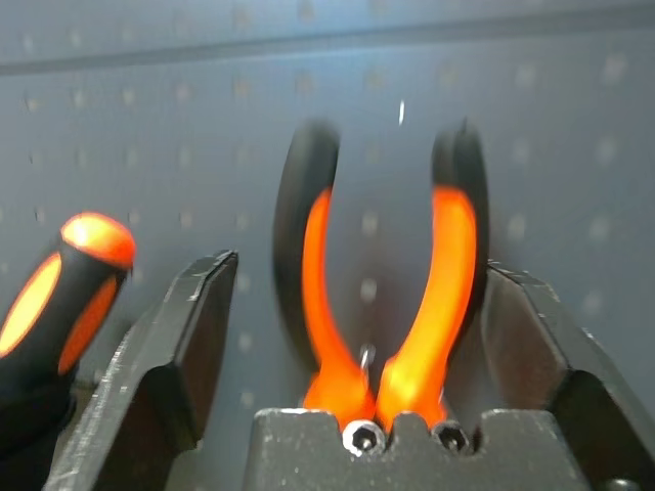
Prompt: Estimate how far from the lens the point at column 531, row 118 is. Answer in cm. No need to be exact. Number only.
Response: 13

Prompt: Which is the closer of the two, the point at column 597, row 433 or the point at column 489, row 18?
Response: point at column 597, row 433

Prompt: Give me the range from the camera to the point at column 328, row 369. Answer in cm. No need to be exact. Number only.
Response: 12

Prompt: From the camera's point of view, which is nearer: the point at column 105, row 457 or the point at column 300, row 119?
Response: point at column 105, row 457

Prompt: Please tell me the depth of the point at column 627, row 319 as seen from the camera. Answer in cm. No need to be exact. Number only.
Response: 13

